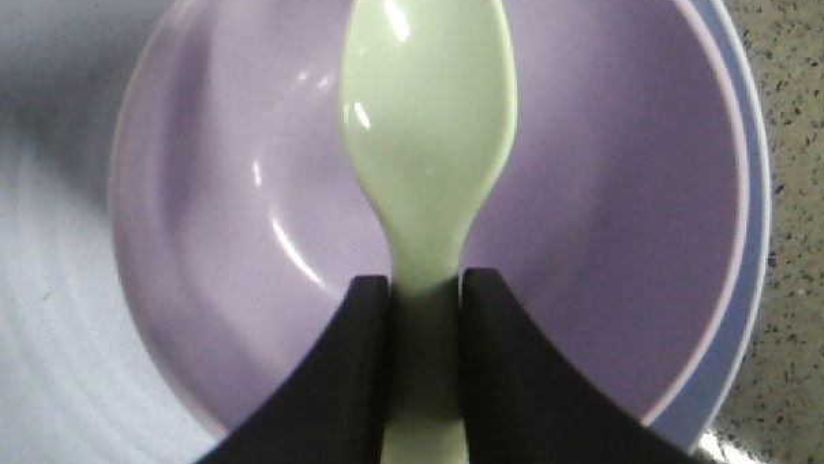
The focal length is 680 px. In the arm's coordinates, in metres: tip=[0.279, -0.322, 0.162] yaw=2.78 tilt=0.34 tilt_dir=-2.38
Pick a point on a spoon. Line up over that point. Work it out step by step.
Spoon: at (429, 68)
Where the gripper would land: (425, 317)
Offset right in the image ≈ 0.002 m
Offset up in the image ≈ 0.045 m
Image right, in the arm's axes = (cos(yaw), sin(yaw)) = (cos(2.78), sin(2.78)) = (-0.935, 0.354)
Image up, in the arm's axes = (-sin(yaw), cos(yaw)) = (-0.354, -0.935)
Move = offset right × image right + offset up × image up = 0.002 × (-0.935, 0.354) + 0.045 × (-0.354, -0.935) = (-0.018, -0.041) m
Target = tip + move = (0.279, -0.322) + (-0.018, -0.041) = (0.261, -0.363) m
Length of the move = √((-0.018)² + (-0.041)²) = 0.045 m
Lined up before moving (within 0.02 m)? 0.045 ≥ 0.02, so no
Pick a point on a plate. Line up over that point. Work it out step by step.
Plate: at (98, 430)
Where the gripper would land: (425, 317)
Offset right in the image ≈ -0.072 m
Offset up in the image ≈ -0.049 m
Image right, in the arm's axes = (cos(yaw), sin(yaw)) = (cos(2.78), sin(2.78)) = (-0.935, 0.354)
Image up, in the arm's axes = (-sin(yaw), cos(yaw)) = (-0.354, -0.935)
Move = offset right × image right + offset up × image up = -0.072 × (-0.935, 0.354) + (-0.049) × (-0.354, -0.935) = (0.085, 0.020) m
Target = tip + move = (0.279, -0.322) + (0.085, 0.020) = (0.364, -0.302) m
Length of the move = √(0.085² + 0.020²) = 0.087 m
Lined up before moving (within 0.02 m)? 0.087 ≥ 0.02, so no
